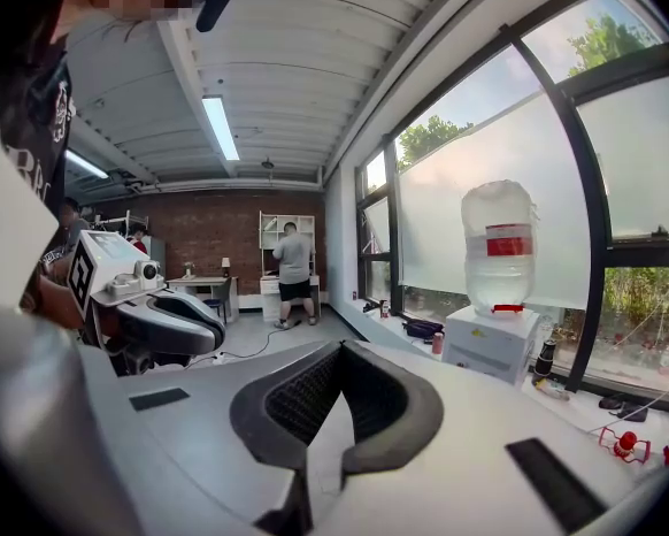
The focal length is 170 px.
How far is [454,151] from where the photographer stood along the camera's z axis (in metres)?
1.06

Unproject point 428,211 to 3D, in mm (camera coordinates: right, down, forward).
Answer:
(869, -523, 1444)

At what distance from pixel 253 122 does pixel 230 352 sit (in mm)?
2916

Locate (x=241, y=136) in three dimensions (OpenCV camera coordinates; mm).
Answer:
(-1374, -1899, 1996)

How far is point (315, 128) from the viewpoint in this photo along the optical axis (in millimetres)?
2027

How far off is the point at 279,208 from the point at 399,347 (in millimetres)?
3214

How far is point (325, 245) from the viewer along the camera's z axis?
3.64 meters

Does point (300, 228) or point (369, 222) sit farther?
point (300, 228)

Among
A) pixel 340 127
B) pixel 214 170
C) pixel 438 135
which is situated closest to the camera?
pixel 438 135

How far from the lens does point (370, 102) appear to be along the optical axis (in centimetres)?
138.7

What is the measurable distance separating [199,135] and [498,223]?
3410mm

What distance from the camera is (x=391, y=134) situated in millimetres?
1749

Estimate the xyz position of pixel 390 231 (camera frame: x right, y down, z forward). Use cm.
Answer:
(64.3, -41.6, 192.3)

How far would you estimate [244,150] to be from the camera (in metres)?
2.35

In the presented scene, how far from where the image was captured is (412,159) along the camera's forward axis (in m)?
1.56

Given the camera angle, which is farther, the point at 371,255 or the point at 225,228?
the point at 225,228

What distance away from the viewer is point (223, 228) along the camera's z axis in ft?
10.26

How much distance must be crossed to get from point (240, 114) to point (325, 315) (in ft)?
10.98

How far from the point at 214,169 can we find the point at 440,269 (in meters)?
4.17

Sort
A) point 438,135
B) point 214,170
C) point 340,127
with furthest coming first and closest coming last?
point 214,170 → point 340,127 → point 438,135

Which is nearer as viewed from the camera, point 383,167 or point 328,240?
point 383,167

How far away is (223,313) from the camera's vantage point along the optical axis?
9.047ft

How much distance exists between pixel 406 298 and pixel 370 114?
7.126ft
